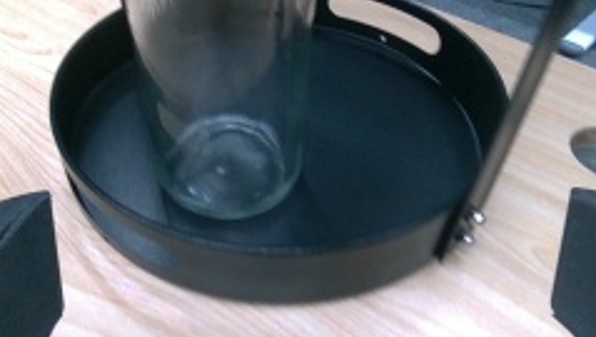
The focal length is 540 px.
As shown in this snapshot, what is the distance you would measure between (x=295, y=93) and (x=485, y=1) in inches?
69.95

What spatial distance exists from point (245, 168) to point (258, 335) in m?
0.08

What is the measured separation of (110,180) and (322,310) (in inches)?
5.31

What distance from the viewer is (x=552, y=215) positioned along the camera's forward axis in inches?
11.81

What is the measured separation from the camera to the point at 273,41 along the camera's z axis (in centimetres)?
22.1

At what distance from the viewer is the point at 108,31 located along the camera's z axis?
336 mm

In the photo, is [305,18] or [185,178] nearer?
[305,18]

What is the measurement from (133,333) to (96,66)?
178 millimetres

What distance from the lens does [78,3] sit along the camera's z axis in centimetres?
42.8

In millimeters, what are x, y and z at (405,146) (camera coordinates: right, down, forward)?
(63, -13, 328)

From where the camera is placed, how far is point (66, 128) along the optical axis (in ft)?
0.95

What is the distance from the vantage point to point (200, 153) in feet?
0.82

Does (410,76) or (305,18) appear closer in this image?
(305,18)

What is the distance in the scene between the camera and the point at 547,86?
0.39m

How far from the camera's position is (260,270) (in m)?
0.23

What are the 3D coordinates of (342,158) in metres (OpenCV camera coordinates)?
(0.025, -0.006, 0.318)

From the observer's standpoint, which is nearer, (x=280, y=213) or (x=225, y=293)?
(x=225, y=293)

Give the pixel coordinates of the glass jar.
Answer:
(220,33)
